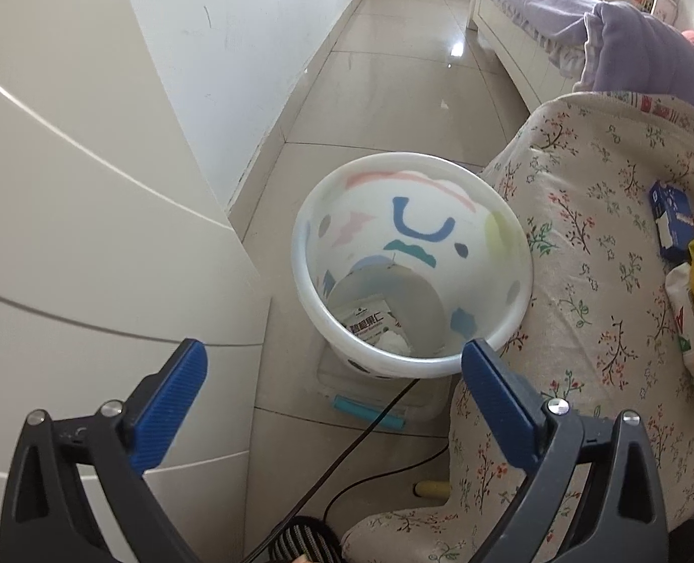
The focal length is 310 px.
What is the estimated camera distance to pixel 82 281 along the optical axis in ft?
0.411

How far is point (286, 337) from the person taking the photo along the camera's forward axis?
501 millimetres

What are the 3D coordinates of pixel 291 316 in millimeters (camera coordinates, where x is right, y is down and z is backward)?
(-93, 60, -517)

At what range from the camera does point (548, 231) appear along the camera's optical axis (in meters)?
0.204

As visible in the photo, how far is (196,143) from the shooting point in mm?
375

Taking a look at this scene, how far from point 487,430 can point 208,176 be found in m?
0.481

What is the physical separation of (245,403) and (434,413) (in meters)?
0.258

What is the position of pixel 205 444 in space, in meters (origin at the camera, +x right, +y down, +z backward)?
(-0.150, 0.181, -0.278)

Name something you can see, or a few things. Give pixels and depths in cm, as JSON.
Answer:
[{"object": "white bin", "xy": [415, 262], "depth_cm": 38.7}, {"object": "floral-covered seat", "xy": [593, 252], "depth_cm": 19.8}]

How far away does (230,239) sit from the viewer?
1.097 ft

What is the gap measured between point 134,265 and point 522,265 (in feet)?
0.920

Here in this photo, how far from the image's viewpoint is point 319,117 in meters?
0.745

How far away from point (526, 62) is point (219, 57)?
0.875m

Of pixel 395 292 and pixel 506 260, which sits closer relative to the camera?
pixel 506 260

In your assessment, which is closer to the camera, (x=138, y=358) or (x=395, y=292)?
(x=138, y=358)

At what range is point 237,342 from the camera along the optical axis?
1.233ft

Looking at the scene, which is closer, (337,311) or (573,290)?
(573,290)

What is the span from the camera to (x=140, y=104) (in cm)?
14.6
